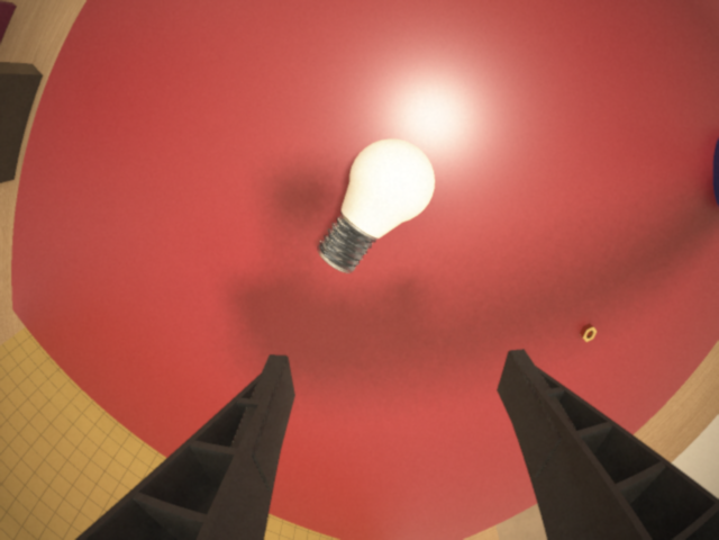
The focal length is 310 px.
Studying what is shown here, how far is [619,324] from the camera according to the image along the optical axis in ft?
0.69

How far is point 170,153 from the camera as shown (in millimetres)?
177

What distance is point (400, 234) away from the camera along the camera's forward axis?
0.19 metres

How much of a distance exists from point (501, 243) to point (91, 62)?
353mm

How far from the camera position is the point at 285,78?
0.522ft

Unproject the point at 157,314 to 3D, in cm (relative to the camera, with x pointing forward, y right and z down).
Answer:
(22.4, -17.2, 3.8)

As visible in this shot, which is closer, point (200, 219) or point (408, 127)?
point (408, 127)

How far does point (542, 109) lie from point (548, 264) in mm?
107

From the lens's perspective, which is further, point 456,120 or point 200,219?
point 200,219

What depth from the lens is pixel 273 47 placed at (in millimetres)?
151

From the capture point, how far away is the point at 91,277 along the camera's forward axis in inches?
8.51

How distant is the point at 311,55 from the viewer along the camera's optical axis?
0.504 ft

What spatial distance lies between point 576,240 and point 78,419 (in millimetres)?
652

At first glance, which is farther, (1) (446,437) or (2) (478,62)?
(1) (446,437)

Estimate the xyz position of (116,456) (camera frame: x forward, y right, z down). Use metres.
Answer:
(0.309, -0.370, 0.283)

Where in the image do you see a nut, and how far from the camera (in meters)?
[588,332], 0.213 meters

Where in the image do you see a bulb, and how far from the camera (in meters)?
[378,200], 0.144 meters

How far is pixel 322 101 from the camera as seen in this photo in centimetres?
16.4

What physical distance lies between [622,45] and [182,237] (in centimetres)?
36.3
